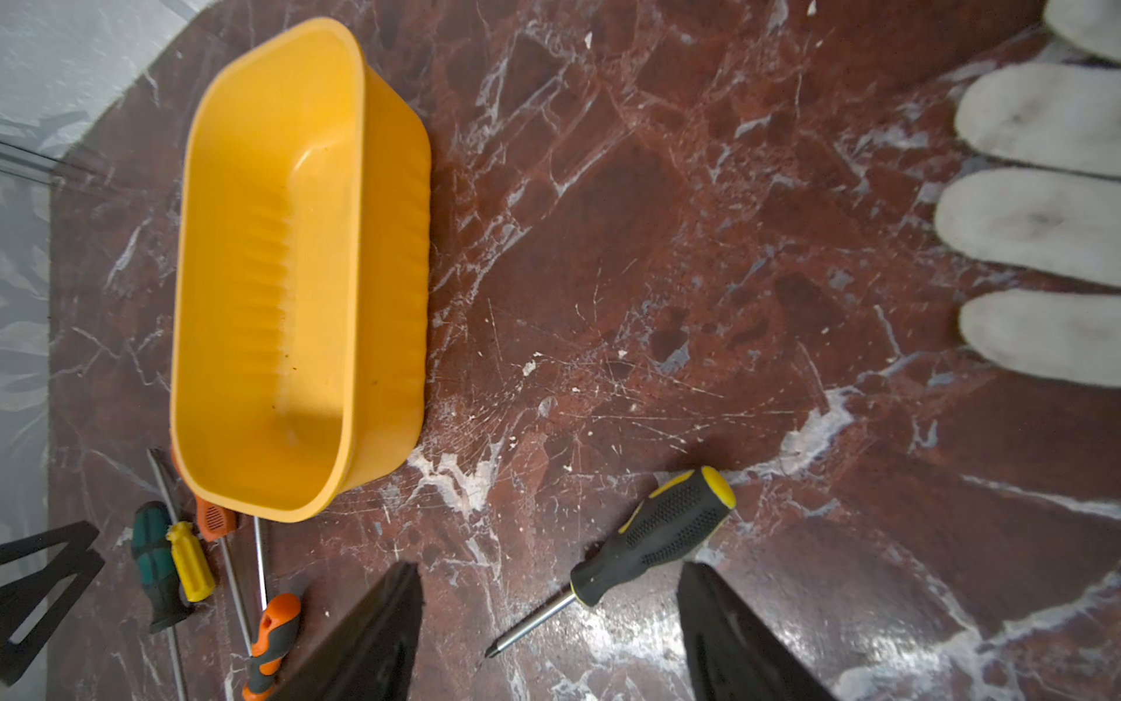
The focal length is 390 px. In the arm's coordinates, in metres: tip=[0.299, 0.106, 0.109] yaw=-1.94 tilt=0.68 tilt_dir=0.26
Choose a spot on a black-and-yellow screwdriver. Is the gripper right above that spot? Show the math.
Black-and-yellow screwdriver: pixel (655, 536)
Where the gripper would land: (642, 482)
Gap right in the picture ≈ 0.010 m
Gap up in the picture ≈ -0.015 m
Picture right, in the arm's axes = (cos(yaw), sin(yaw)) = (cos(-1.94), sin(-1.94)) = (-0.361, -0.933)
Picture up, in the arm's axes = (-sin(yaw), cos(yaw)) = (0.933, -0.361)
Move = gap right × picture right + gap up × picture up = 0.010 × (-0.361, -0.933) + (-0.015) × (0.933, -0.361) = (-0.018, -0.004) m
Target = tip + move = (0.299, 0.106) + (-0.018, -0.004) = (0.281, 0.102) m
Distance to move = √((-0.018)² + (-0.004)²) = 0.018 m
Lined up (within 0.02 m)? 0.018 < 0.02, so yes
